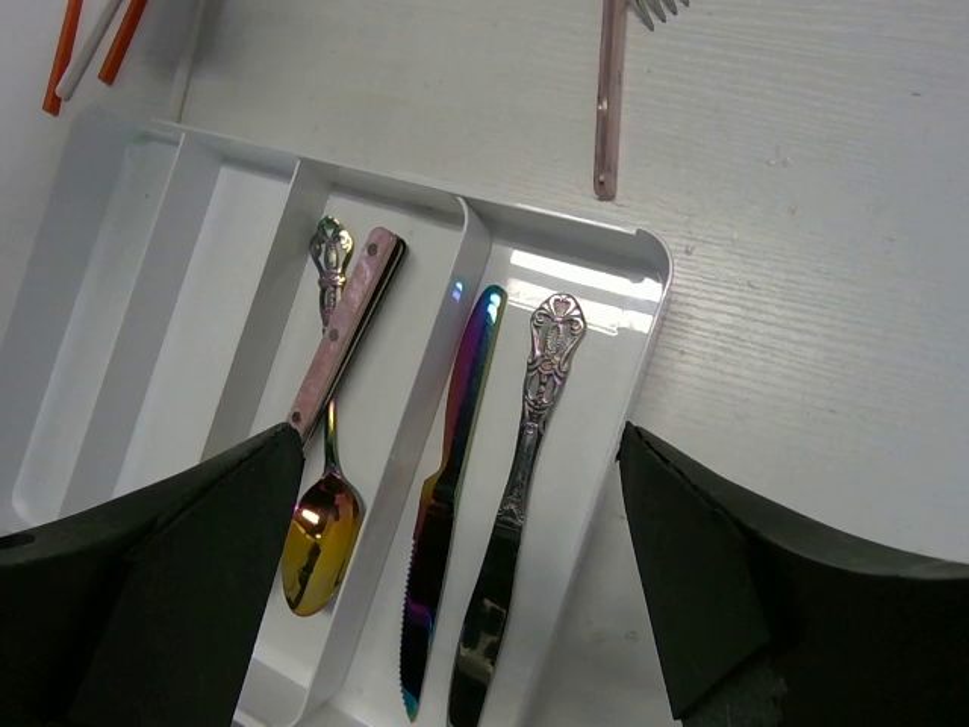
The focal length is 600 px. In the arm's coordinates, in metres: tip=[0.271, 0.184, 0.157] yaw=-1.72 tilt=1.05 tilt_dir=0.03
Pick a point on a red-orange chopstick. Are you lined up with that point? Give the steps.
Red-orange chopstick: at (58, 67)
Where the gripper would land, going straight down: (559, 445)
Gap right in the picture ≈ -0.341 m
Gap up in the picture ≈ 0.253 m
Picture right, in the arm's axes = (cos(yaw), sin(yaw)) = (cos(-1.72), sin(-1.72)) = (-0.149, -0.989)
Picture up, in the arm's axes = (-sin(yaw), cos(yaw)) = (0.989, -0.149)
Move = gap right * picture right + gap up * picture up = -0.341 * (-0.149, -0.989) + 0.253 * (0.989, -0.149) = (0.301, 0.300) m
New position = tip + move = (0.271, 0.184) + (0.301, 0.300) = (0.572, 0.484) m
Length of the move = sqrt(0.301^2 + 0.300^2) = 0.425 m
Lined up (within 0.02 m)? 0.425 >= 0.02, so no
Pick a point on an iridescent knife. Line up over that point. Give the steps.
Iridescent knife: at (470, 374)
Where the gripper would land, going straight down: (559, 445)
Gap right in the picture ≈ -0.044 m
Gap up in the picture ≈ 0.034 m
Picture right, in the arm's axes = (cos(yaw), sin(yaw)) = (cos(-1.72), sin(-1.72)) = (-0.149, -0.989)
Picture up, in the arm's axes = (-sin(yaw), cos(yaw)) = (0.989, -0.149)
Move = gap right * picture right + gap up * picture up = -0.044 * (-0.149, -0.989) + 0.034 * (0.989, -0.149) = (0.040, 0.038) m
New position = tip + move = (0.271, 0.184) + (0.040, 0.038) = (0.311, 0.222) m
Length of the move = sqrt(0.040^2 + 0.038^2) = 0.055 m
Lined up before moving (within 0.02 m)? 0.055 >= 0.02, so no
